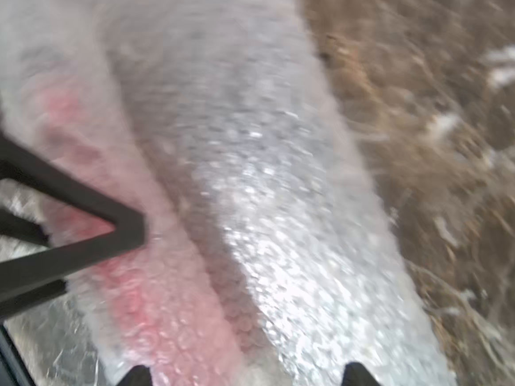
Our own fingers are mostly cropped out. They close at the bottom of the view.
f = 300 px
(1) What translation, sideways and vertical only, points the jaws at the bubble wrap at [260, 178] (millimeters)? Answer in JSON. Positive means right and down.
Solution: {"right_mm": 6, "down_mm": -28}
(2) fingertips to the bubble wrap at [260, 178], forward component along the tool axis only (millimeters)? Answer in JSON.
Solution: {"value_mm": 97}
